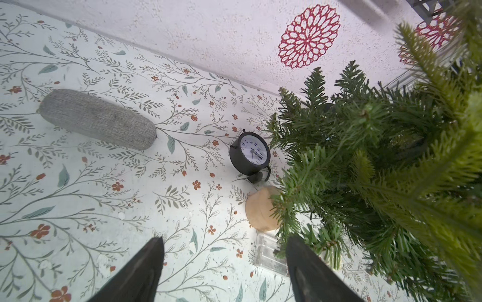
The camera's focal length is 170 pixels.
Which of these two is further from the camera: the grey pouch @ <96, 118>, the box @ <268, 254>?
The box.
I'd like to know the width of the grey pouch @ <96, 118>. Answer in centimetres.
6.1 centimetres.
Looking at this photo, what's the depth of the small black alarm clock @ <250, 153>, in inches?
14.1 inches.
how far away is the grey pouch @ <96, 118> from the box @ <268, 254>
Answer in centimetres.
36.3 centimetres.
